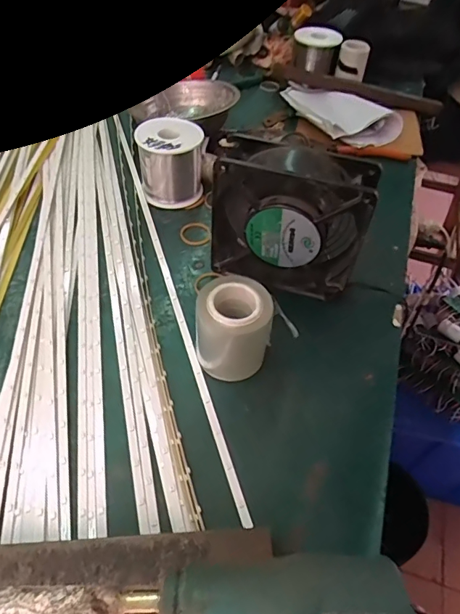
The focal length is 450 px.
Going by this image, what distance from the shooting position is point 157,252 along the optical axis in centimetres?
42.4

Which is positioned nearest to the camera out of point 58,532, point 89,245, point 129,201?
point 58,532

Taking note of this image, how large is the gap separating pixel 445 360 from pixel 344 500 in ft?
2.061

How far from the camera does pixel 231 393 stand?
0.338 metres

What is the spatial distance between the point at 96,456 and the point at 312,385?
16.7 cm

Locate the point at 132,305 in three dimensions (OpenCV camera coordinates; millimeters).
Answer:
(-83, -1, 381)

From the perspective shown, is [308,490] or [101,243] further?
[101,243]

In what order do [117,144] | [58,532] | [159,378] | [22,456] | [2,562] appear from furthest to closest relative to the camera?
[117,144]
[159,378]
[22,456]
[58,532]
[2,562]

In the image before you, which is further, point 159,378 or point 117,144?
point 117,144

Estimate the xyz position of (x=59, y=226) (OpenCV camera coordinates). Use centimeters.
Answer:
(-16.4, -7.8, 43.3)

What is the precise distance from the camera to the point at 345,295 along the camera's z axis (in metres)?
0.397

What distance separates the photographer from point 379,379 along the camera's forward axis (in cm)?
35.0

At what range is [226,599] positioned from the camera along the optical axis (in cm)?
15.4

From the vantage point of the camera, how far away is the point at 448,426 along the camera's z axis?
2.805 feet

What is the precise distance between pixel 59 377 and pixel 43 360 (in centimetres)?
2.2

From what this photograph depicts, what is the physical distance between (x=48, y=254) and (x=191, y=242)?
132 mm

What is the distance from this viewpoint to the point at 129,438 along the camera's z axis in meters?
0.310

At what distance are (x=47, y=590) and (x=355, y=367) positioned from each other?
266mm

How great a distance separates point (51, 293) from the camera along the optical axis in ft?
1.239

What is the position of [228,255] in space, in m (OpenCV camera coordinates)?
(-0.001, -0.045, 0.399)

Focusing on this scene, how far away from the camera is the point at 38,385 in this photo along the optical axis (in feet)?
1.075

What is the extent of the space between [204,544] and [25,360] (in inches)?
7.40
